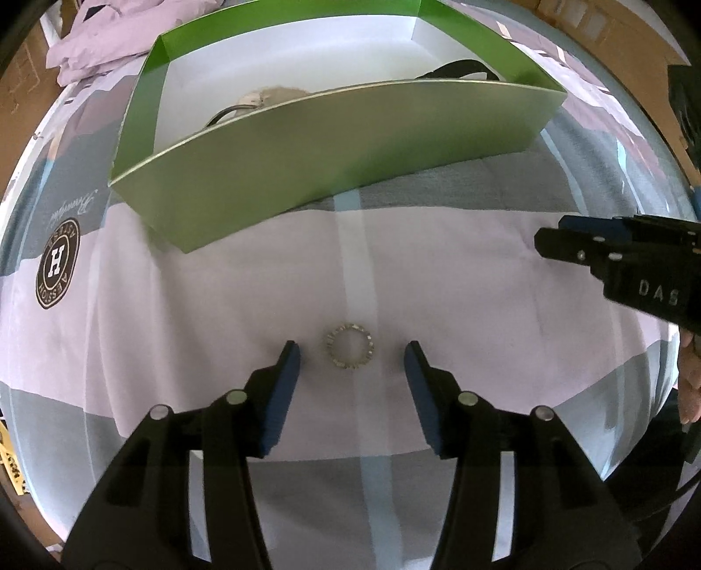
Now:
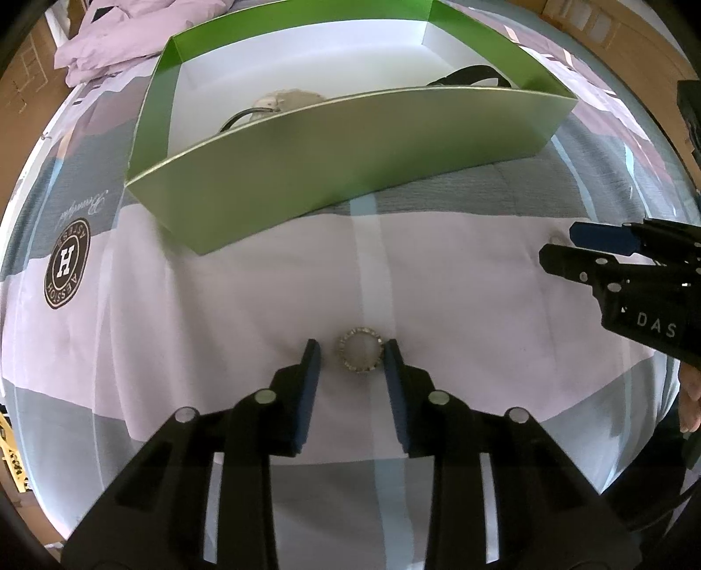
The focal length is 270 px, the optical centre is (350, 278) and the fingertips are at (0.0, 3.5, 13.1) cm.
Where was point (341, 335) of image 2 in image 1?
[329, 331]
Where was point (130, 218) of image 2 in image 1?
[117, 217]
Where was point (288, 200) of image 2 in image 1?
[273, 196]
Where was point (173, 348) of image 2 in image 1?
[159, 346]
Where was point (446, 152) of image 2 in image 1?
[432, 147]
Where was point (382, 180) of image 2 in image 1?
[367, 175]
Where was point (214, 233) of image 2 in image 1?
[199, 230]
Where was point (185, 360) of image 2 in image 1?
[171, 357]
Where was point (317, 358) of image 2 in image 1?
[296, 358]
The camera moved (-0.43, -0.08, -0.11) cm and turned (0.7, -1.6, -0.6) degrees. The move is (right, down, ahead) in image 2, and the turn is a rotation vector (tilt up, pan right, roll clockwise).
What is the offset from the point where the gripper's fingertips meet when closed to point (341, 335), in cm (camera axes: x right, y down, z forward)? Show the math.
Match in image 1: (329, 331)
Lens distortion: small
Corrected for the turn = (329, 331) rotated by (-0.7, 1.6, 0.6) degrees = (336, 334)
Shift in x = 336 - 341 = -5 px, too small to triangulate
Depth by eye ~ 12.9 cm
Right of the camera = (x - centre x) * depth / focal length = (341 - 350) * 12.9 / 270 = -0.4 cm
Down from the camera = (y - centre y) * depth / focal length = (335 - 278) * 12.9 / 270 = 2.7 cm
From the fingertips = (right, down, depth) - fingertips = (-0.4, 2.7, 12.9) - (0.0, 3.5, 13.1) = (-0.4, -0.8, -0.2) cm
If I closed now, would that point be between the fingertips? yes
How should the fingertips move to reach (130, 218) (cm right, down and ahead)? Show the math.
Match in image 1: (117, 217)
Lens distortion: too large to triangulate
Depth by eye ~ 11.9 cm
Right of the camera ~ -13.2 cm
Down from the camera ~ -3.6 cm
From the fingertips = (right, down, depth) - fingertips = (-13.2, -3.6, 11.9) - (0.0, 3.5, 13.1) = (-13.2, -7.1, -1.2) cm
If I closed now, would that point be between the fingertips? no
